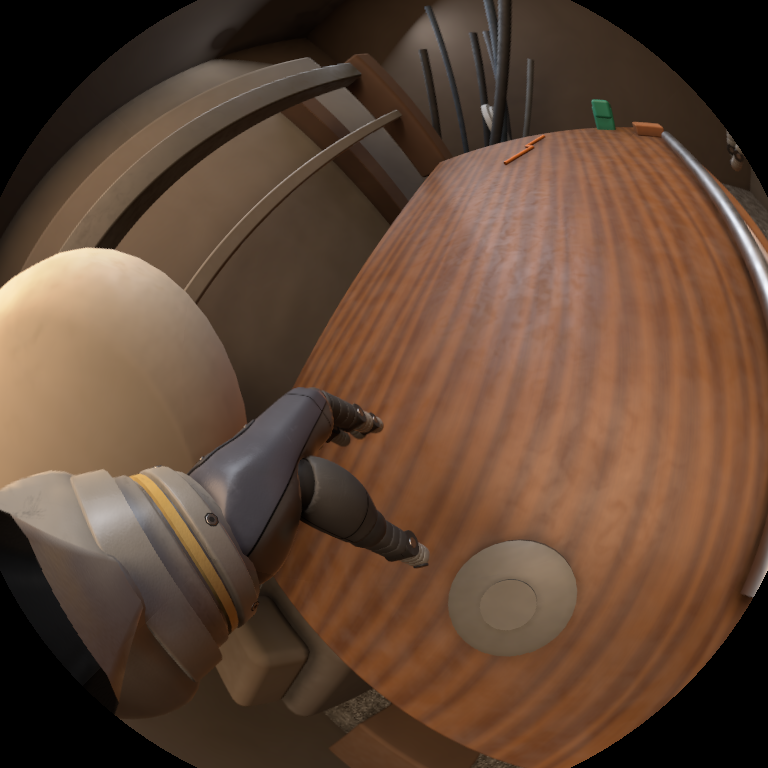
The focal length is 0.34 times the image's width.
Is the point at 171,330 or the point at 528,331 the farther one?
the point at 528,331

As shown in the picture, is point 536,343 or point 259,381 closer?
point 536,343

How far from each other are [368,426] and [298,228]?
1323 mm

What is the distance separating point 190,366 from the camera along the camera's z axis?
0.222 m

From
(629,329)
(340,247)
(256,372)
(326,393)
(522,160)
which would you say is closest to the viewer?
(326,393)

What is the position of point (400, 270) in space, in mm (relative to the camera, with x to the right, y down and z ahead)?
(43, -297, 629)

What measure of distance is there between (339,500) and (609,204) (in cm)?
69.4

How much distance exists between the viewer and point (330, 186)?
1.182 m

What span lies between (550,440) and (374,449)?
0.265 m

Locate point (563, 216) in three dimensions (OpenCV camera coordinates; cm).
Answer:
(38.2, -35.7, 37.1)

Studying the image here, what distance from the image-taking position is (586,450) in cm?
21.8

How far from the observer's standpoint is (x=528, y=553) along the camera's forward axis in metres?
0.192

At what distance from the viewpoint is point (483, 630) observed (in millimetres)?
166

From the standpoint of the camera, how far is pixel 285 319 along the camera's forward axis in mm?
1169

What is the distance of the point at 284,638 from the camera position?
1.271 ft

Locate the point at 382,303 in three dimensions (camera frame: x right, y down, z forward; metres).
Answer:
(-0.004, -0.194, 0.601)

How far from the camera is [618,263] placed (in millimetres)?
262

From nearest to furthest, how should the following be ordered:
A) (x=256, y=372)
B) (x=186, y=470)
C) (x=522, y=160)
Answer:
(x=186, y=470) → (x=522, y=160) → (x=256, y=372)

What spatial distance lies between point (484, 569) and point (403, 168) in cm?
234.3

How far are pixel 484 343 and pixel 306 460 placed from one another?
13.47 inches

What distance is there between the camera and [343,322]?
674mm

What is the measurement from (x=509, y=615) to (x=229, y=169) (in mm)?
1656
